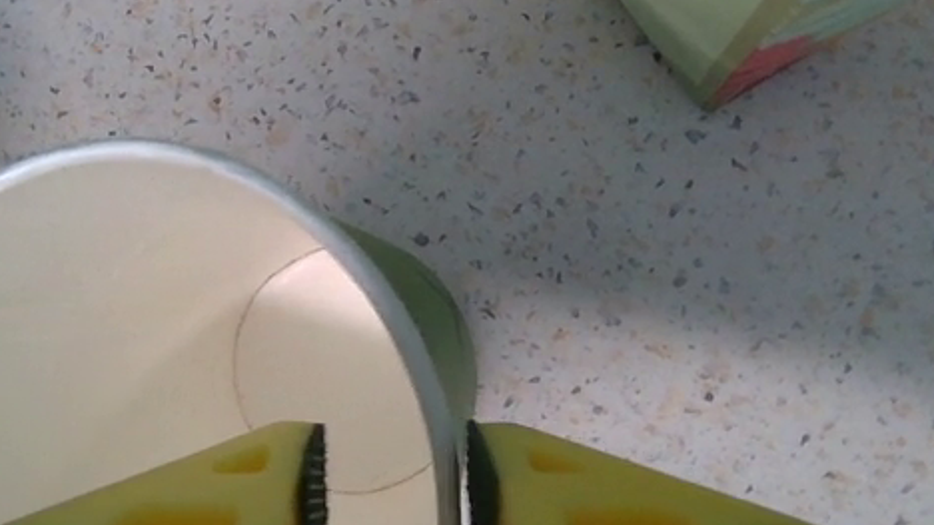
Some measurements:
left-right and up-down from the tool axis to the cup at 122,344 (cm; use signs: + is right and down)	(-5.3, 2.6)
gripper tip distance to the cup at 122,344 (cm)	7.9
